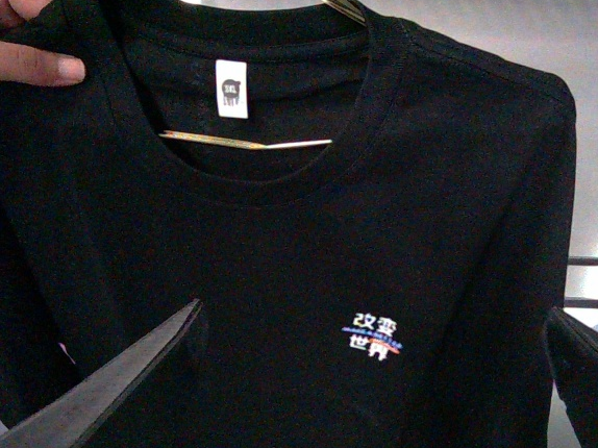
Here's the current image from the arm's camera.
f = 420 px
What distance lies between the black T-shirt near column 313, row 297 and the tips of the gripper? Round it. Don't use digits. Twenty-two centimetres
